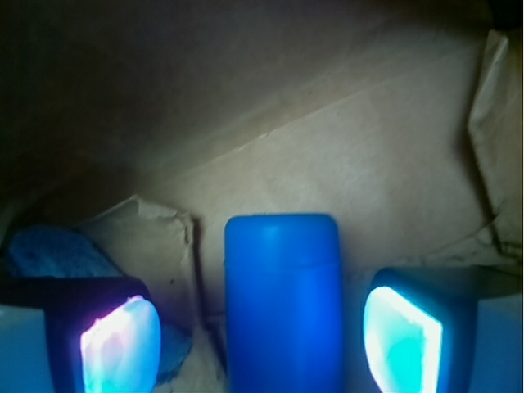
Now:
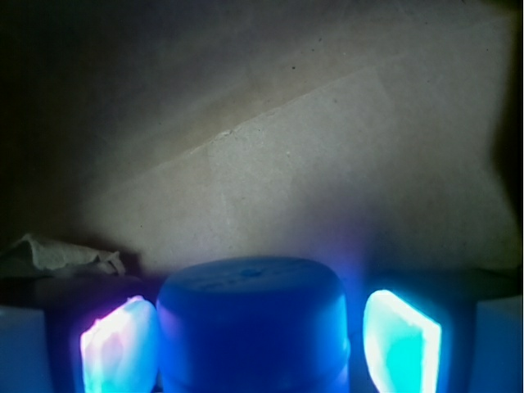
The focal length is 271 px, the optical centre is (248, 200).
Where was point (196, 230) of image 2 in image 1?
[241, 201]
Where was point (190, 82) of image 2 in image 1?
[240, 102]
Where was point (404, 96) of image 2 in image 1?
[387, 110]
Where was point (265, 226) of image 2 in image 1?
[289, 198]
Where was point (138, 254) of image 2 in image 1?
[199, 219]
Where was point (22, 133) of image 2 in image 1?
[124, 133]
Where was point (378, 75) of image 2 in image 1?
[368, 96]
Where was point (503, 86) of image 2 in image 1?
[462, 100]
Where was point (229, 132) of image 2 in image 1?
[266, 135]
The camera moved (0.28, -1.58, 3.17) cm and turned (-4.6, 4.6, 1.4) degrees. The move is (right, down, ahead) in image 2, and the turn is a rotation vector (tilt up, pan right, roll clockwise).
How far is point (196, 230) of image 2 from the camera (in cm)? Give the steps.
Same point in image 1: (241, 201)
Lens distortion: small
With the camera's turn undone = (241, 201) rotated by (4.6, -4.6, -1.4) degrees = (219, 180)
Parallax in y = 180 - 230 = -50 px
Pixels from centre = 180 - 200 = -20 px
Depth = (focal length · move down - pixels from centre · move ahead) / parallax = (271 · (-1.58) - (-20) · 3.17) / (-50) = (-428.18 - (-63.4)) / (-50) = -364.78 / (-50) = 7.3 cm
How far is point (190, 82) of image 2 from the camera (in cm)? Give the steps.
Same point in image 1: (240, 102)
Lens distortion: small
With the camera's turn undone = (240, 102) rotated by (4.6, -4.6, -1.4) degrees = (215, 76)
Parallax in x = 215 - 190 = 25 px
Pixels from centre = 215 - 248 = -33 px
Depth = (focal length · move right - pixels from centre · move ahead) / parallax = (271 · 0.28 - (-33) · 3.17) / 25 = (75.88 - (-104.61)) / 25 = 180.49 / 25 = 7.2 cm
